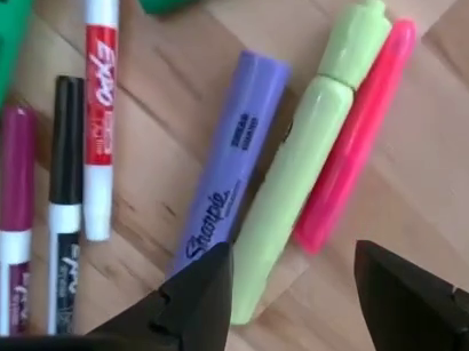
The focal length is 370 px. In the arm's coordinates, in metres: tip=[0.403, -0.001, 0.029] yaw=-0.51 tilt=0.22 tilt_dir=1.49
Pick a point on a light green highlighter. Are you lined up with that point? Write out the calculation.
Light green highlighter: at (304, 158)
Where the gripper would land: (299, 231)
Error right in the picture ≈ 0.002 m
Error up in the picture ≈ 0.027 m
Picture right, in the arm's axes = (cos(yaw), sin(yaw)) = (cos(-0.51), sin(-0.51)) = (0.873, -0.488)
Picture up, in the arm's axes = (-sin(yaw), cos(yaw)) = (0.488, 0.873)
Move = error right × picture right + error up × picture up = 0.002 × (0.873, -0.488) + 0.027 × (0.488, 0.873) = (0.015, 0.023) m
New position = tip + move = (0.403, -0.001) + (0.015, 0.023) = (0.418, 0.022) m
Length of the move = √(0.015² + 0.023²) = 0.027 m
Lined up (within 0.02 m)? 0.027 ≥ 0.02, so no
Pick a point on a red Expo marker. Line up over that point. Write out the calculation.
Red Expo marker: at (98, 106)
Where the gripper would land: (299, 231)
Error right in the picture ≈ -0.071 m
Error up in the picture ≈ 0.045 m
Picture right, in the arm's axes = (cos(yaw), sin(yaw)) = (cos(-0.51), sin(-0.51)) = (0.873, -0.488)
Picture up, in the arm's axes = (-sin(yaw), cos(yaw)) = (0.488, 0.873)
Move = error right × picture right + error up × picture up = -0.071 × (0.873, -0.488) + 0.045 × (0.488, 0.873) = (-0.040, 0.074) m
New position = tip + move = (0.403, -0.001) + (-0.040, 0.074) = (0.363, 0.073) m
Length of the move = √((-0.040)² + 0.074²) = 0.084 m
Lined up to begin with (within 0.02 m)? 0.084 ≥ 0.02, so no
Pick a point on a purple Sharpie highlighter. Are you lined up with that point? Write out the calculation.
Purple Sharpie highlighter: at (231, 158)
Where the gripper would land: (299, 231)
Error right in the picture ≈ -0.022 m
Error up in the picture ≈ 0.028 m
Picture right, in the arm's axes = (cos(yaw), sin(yaw)) = (cos(-0.51), sin(-0.51)) = (0.873, -0.488)
Picture up, in the arm's axes = (-sin(yaw), cos(yaw)) = (0.488, 0.873)
Move = error right × picture right + error up × picture up = -0.022 × (0.873, -0.488) + 0.028 × (0.488, 0.873) = (-0.006, 0.035) m
New position = tip + move = (0.403, -0.001) + (-0.006, 0.035) = (0.397, 0.034) m
Length of the move = √((-0.006)² + 0.035²) = 0.036 m
Lined up (within 0.02 m)? 0.036 ≥ 0.02, so no
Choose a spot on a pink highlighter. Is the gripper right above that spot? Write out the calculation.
Pink highlighter: at (355, 135)
Where the gripper would land: (299, 231)
Error right in the picture ≈ 0.019 m
Error up in the picture ≈ 0.035 m
Picture right, in the arm's axes = (cos(yaw), sin(yaw)) = (cos(-0.51), sin(-0.51)) = (0.873, -0.488)
Picture up, in the arm's axes = (-sin(yaw), cos(yaw)) = (0.488, 0.873)
Move = error right × picture right + error up × picture up = 0.019 × (0.873, -0.488) + 0.035 × (0.488, 0.873) = (0.034, 0.021) m
New position = tip + move = (0.403, -0.001) + (0.034, 0.021) = (0.437, 0.020) m
Length of the move = √(0.034² + 0.021²) = 0.040 m
Lined up (within 0.02 m)? 0.040 ≥ 0.02, so no
